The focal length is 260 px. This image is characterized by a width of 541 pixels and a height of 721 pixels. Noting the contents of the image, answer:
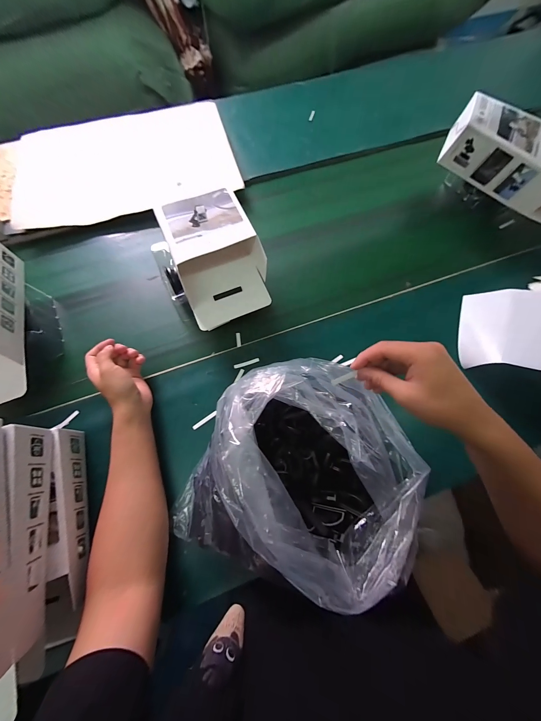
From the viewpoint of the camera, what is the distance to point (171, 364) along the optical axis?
0.462m

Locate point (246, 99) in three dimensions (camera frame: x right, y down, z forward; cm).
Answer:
(-6.4, -70.8, 69.5)

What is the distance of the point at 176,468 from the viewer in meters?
0.394

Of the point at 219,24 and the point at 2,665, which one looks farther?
the point at 219,24

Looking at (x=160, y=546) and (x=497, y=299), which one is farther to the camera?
(x=497, y=299)

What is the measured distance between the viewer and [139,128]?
692 mm

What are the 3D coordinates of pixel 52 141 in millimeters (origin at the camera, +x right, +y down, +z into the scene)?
(-557, -560, 654)

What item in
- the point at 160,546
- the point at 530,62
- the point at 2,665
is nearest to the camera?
the point at 2,665

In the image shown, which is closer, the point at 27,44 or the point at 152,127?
the point at 152,127

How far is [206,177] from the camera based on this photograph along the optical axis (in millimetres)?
678

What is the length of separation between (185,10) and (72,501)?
1739 millimetres

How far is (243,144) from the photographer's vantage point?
645mm

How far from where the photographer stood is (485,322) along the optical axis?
1.574 feet

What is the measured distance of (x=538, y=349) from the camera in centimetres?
40.9

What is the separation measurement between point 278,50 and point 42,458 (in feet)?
5.434

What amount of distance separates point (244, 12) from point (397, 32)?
1.079m

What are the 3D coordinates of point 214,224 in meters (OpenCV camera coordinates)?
(-0.090, -0.219, 0.410)

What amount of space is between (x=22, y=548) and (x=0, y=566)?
0.120ft

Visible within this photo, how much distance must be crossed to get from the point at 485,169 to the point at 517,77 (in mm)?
1033

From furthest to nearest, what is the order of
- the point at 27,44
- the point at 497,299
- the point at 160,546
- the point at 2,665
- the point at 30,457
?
the point at 27,44 → the point at 497,299 → the point at 160,546 → the point at 30,457 → the point at 2,665

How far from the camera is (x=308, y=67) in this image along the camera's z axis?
3.938ft

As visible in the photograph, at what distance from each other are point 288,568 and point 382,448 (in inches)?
6.89

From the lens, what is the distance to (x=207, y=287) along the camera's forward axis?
1.401ft
